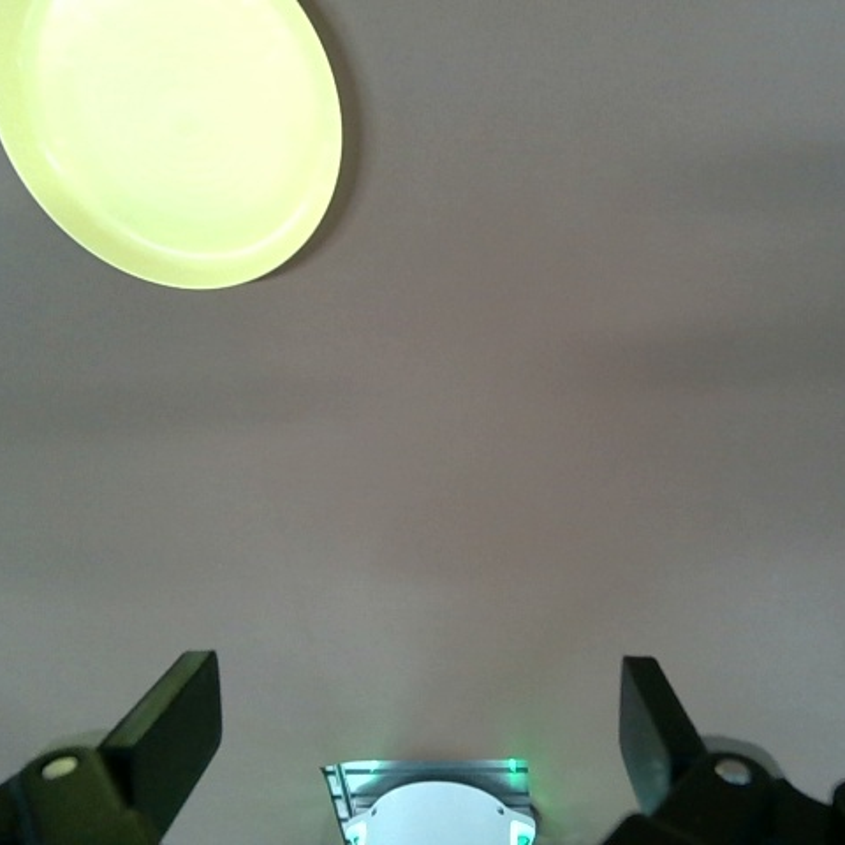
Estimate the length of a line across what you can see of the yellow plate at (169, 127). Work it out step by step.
Real size: about 18.1 cm
Edges: (4, 144), (340, 144)
Size in pixels = 340 - 4 = 336 px
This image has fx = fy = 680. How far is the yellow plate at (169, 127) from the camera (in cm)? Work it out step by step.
Distance from the camera = focal length * real size / size in pixels = 680 * 18.1 / 336 = 36.6 cm
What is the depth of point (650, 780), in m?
0.12
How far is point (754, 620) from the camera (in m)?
0.54
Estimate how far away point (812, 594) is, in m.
0.52
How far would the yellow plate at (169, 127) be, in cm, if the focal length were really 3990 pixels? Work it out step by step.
Distance from the camera = focal length * real size / size in pixels = 3990 * 18.1 / 336 = 214.9 cm
